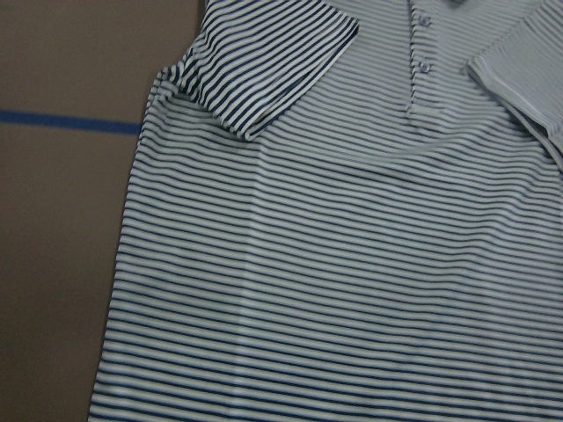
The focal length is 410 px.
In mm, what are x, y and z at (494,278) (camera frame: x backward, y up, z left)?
(-318, -51, -166)

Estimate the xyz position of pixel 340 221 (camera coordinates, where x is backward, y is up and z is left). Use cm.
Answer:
(-30.7, -0.6, -4.4)

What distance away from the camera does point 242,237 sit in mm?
288

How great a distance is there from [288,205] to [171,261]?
92mm

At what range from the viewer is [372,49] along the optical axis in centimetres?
36.9

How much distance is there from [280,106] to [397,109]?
0.106 metres

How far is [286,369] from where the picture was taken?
268mm

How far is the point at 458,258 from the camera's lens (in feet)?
1.041

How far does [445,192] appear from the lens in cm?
33.4

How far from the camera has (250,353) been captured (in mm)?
267

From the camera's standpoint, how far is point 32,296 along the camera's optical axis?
0.830 ft

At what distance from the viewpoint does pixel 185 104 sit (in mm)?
313

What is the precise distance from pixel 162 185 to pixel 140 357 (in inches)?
4.52

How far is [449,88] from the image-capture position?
1.228ft

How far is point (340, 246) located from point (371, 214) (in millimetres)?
37

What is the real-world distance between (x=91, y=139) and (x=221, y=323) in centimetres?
15.9

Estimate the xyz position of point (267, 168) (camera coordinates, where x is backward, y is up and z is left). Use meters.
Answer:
(-0.310, 0.034, 0.011)

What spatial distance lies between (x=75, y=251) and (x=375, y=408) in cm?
22.3

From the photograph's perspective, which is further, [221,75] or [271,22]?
[271,22]

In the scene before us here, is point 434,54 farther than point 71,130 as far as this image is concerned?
Yes

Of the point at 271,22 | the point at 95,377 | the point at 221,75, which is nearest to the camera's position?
the point at 95,377

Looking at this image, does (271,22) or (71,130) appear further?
(271,22)

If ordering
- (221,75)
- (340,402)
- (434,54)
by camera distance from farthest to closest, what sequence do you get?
(434,54)
(221,75)
(340,402)
